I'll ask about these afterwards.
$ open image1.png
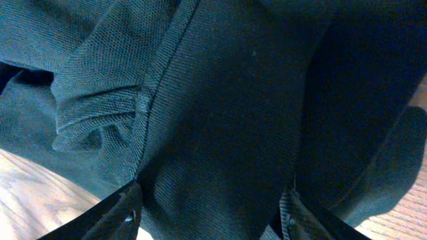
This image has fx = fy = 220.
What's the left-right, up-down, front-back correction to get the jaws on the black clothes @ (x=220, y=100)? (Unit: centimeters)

Right 0.4 centimetres, then up 4.1 centimetres, then forward 1.1 centimetres.

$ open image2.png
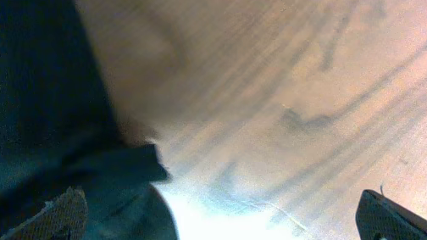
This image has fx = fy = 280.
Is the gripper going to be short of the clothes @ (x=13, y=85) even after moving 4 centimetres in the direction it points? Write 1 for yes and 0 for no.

1

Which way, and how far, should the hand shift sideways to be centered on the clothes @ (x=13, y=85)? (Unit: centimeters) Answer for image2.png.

Left 11.1 centimetres.

